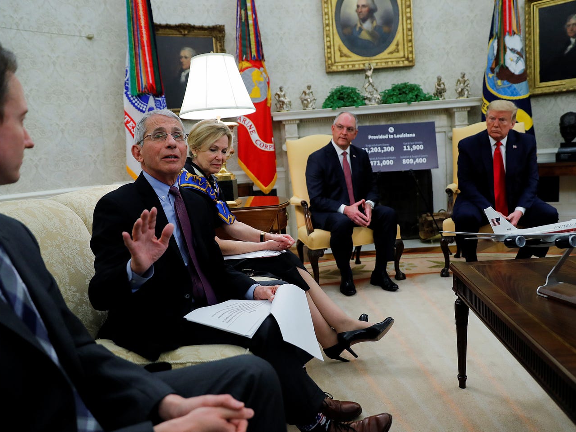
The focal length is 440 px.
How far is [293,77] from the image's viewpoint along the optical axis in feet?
17.8

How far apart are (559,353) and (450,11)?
517cm

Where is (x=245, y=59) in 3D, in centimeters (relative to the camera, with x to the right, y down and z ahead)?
(-48, -174, 490)

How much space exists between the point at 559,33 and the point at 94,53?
5.08 m

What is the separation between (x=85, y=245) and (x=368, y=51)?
180 inches

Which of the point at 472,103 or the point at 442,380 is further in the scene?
the point at 472,103

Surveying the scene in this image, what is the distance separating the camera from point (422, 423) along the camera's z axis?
5.84ft

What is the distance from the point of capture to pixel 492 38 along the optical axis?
16.0 feet

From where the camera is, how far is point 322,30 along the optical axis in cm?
538

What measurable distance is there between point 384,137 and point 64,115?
11.2 feet

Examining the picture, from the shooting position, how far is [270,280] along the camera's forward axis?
79.6 inches

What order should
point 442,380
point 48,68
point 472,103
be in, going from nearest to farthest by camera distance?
point 442,380
point 48,68
point 472,103

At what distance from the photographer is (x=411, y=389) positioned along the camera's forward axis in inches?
80.9

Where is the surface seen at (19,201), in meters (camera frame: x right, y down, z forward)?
(-1.00, -0.05, 1.62)

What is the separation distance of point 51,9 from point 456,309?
14.4ft

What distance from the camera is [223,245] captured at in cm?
219

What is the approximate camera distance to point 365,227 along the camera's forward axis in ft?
12.2

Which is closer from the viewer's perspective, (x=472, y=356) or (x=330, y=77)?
(x=472, y=356)

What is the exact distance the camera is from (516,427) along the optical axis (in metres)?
1.71

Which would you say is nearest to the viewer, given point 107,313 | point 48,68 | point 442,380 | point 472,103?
point 107,313

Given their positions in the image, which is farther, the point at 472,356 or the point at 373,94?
the point at 373,94

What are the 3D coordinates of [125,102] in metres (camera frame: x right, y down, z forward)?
(-1.62, -1.13, 4.37)

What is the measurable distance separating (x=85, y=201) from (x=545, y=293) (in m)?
1.88
